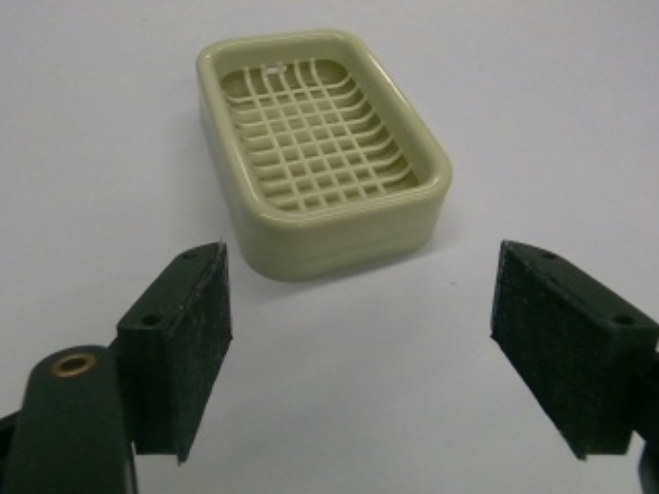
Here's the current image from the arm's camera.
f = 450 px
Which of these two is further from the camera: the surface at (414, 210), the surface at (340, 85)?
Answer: surface at (340, 85)
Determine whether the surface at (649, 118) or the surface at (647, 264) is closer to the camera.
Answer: surface at (647, 264)
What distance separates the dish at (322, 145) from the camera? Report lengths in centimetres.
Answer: 20.0
